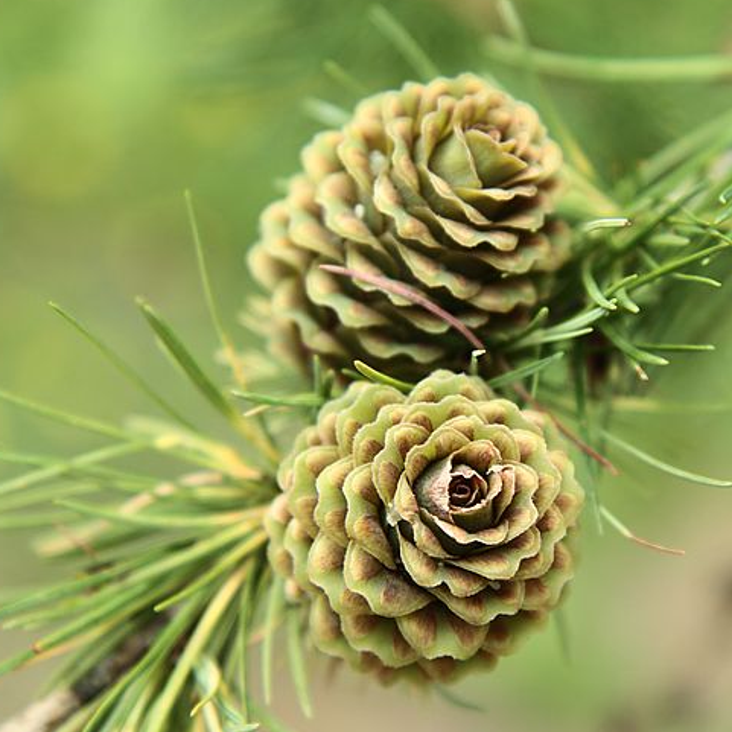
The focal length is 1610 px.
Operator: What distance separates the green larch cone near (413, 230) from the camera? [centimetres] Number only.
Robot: 12.2
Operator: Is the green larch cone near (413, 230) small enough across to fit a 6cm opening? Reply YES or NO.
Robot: YES
